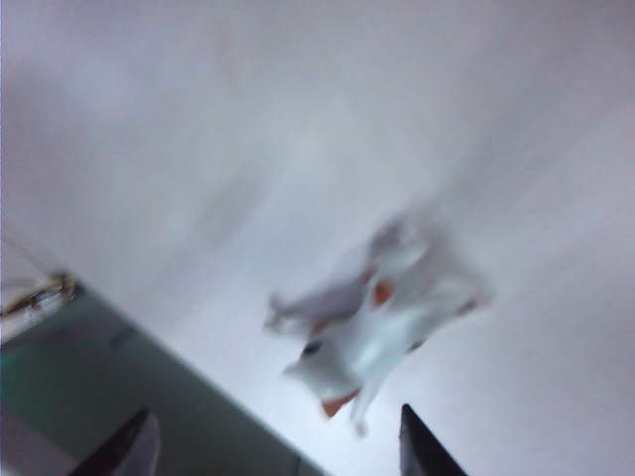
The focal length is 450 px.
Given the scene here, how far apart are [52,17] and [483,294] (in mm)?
137

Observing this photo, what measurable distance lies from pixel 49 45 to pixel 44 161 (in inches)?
1.28

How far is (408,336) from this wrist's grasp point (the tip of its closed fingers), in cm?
4.1

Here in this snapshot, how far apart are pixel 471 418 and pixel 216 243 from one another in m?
0.094

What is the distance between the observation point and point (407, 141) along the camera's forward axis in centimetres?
11.4

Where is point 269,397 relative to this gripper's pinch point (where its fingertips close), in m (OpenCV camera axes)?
(-0.009, 0.016, 0.053)

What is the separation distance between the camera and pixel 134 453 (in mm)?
81

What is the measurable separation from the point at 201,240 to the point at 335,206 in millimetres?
42

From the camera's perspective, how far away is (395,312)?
4.60 inches

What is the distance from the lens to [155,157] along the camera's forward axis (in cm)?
12.6

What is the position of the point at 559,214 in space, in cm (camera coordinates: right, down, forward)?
(5.9, -0.5, 11.4)

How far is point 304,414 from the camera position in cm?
14.9

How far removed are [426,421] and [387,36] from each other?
0.112 m

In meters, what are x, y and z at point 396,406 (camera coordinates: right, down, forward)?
(0.023, 0.053, 0.142)

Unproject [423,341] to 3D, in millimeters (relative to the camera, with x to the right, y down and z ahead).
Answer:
(28, 29, 124)

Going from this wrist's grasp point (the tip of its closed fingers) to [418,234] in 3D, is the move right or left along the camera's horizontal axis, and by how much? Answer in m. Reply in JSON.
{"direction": "right", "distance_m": 0.035}

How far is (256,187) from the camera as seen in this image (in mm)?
124

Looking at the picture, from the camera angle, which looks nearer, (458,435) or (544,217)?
(544,217)

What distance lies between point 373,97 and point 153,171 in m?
0.065

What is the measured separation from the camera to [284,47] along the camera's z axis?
4.38 inches

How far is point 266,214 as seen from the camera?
127 mm

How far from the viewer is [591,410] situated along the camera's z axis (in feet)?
0.429

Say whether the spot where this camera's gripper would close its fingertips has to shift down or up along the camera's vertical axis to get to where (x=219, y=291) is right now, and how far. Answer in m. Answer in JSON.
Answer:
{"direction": "up", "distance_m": 0.021}

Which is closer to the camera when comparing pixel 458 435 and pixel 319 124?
pixel 319 124

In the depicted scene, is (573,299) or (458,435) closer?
(573,299)
